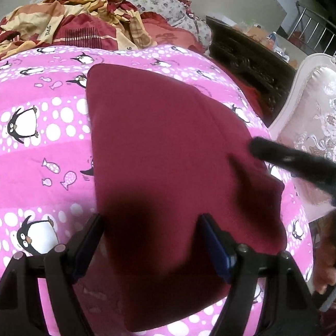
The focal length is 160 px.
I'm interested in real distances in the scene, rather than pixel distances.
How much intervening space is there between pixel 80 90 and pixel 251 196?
0.244 metres

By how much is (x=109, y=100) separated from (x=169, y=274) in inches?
6.52

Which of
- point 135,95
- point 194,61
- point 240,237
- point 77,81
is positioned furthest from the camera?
point 194,61

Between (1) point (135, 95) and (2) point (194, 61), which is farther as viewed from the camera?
(2) point (194, 61)

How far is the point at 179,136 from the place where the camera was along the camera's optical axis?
14.5 centimetres

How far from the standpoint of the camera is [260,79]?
29.96 inches

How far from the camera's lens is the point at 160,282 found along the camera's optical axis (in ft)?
0.307

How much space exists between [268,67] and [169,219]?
106.3 cm

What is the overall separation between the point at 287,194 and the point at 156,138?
30.3 cm

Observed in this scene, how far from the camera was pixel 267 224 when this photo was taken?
0.132m

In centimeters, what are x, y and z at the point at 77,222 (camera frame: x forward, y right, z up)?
(12.9, -8.7, -5.3)

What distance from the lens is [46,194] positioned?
127mm

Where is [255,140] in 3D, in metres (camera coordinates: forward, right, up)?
(0.120, 0.075, 0.023)

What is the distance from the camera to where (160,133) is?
0.458ft

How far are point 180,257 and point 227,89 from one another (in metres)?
0.378

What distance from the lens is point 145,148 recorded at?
5.13 inches

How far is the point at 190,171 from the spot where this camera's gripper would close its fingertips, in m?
0.050

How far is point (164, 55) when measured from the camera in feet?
1.189

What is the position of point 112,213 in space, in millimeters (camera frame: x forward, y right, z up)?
(110, -41, -34)

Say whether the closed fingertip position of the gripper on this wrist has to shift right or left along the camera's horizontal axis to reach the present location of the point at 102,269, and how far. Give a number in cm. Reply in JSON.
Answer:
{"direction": "left", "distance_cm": 4.2}

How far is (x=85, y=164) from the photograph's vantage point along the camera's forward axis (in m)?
0.155

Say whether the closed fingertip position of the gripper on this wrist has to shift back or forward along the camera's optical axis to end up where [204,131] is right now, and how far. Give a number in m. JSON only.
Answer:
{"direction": "forward", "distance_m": 0.031}

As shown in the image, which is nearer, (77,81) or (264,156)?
(264,156)

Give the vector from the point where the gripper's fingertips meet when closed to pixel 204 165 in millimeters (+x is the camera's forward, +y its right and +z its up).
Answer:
(14, 46, 41)

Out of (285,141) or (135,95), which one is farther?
(285,141)

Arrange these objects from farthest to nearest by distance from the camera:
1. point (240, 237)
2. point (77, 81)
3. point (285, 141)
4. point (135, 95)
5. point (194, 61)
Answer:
point (285, 141)
point (194, 61)
point (77, 81)
point (135, 95)
point (240, 237)

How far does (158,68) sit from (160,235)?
34.3cm
